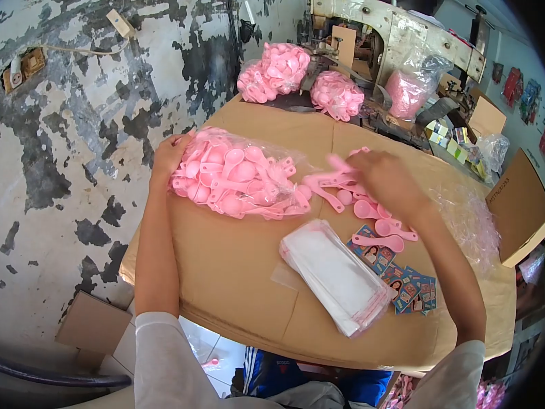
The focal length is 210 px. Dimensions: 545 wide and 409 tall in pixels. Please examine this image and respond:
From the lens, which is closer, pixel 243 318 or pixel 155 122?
pixel 243 318

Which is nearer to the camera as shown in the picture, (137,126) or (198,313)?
(198,313)

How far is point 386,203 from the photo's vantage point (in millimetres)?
258

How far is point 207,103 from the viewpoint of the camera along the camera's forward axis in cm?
115.7

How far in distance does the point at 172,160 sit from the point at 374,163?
0.370 metres

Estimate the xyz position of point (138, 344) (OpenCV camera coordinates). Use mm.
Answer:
(-169, 188, 186)

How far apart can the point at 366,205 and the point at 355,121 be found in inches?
13.33

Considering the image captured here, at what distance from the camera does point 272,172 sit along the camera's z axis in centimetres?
41.4

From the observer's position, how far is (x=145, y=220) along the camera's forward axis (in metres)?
0.308

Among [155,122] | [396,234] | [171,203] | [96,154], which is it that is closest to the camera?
[396,234]

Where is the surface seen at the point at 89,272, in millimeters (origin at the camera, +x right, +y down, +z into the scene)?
(-825, 324, 642)

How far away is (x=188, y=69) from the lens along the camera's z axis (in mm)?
886

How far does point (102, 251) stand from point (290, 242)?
0.910 m

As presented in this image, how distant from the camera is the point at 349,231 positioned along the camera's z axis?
37.8 centimetres

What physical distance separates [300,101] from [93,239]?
1000 millimetres

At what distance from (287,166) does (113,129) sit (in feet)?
2.385

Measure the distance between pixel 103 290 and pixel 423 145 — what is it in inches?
58.98

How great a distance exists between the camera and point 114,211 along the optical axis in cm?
75.3

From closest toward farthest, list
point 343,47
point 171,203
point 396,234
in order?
point 396,234 → point 171,203 → point 343,47

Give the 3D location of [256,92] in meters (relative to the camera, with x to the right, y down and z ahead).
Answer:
(-0.043, -0.358, 0.598)

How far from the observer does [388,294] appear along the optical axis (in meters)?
0.276

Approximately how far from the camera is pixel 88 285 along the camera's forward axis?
0.636 meters

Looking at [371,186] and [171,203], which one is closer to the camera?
[371,186]
